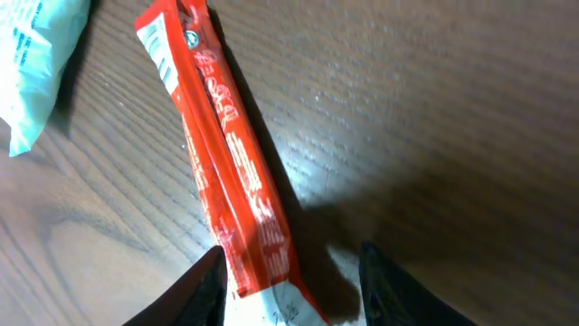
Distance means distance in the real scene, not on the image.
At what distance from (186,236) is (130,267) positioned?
0.044 meters

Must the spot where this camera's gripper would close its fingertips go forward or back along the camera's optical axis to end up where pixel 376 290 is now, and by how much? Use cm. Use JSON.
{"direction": "back", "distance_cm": 1.9}

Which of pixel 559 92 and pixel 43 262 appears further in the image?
pixel 43 262

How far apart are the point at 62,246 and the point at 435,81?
0.689 feet

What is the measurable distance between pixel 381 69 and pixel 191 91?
2.64 inches

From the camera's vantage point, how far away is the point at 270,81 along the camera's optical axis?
0.109 metres

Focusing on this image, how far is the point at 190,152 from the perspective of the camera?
0.110 metres

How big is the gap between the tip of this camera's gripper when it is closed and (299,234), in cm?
1.8

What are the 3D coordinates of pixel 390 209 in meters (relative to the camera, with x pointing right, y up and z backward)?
(0.034, -0.016, -0.096)

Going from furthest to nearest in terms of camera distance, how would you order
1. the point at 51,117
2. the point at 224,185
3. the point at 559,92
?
the point at 51,117 → the point at 224,185 → the point at 559,92

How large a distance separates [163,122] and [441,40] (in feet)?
0.370

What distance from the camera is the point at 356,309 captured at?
104 mm

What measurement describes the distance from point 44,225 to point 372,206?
0.195 m

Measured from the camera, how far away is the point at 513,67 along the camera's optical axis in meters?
0.080

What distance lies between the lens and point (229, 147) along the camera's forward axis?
4.19 inches

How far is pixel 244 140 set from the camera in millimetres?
106

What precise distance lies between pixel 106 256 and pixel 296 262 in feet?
0.374

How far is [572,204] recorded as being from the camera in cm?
7.8

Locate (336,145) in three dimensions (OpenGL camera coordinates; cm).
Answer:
(1.7, 0.6, -10.2)

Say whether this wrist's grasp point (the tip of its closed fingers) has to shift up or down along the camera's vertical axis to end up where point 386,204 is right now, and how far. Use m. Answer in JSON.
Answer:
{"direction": "up", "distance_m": 0.021}

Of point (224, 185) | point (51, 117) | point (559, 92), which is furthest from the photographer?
point (51, 117)

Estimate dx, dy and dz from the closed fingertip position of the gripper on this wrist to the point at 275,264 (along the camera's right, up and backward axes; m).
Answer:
(-0.004, -0.001, -0.006)

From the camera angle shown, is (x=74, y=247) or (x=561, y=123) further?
(x=74, y=247)

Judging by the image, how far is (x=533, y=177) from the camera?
0.080 metres

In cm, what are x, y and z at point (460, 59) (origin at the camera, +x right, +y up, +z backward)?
(5.0, 3.0, -8.5)

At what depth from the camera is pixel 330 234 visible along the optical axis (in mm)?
105

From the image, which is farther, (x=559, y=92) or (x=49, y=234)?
(x=49, y=234)
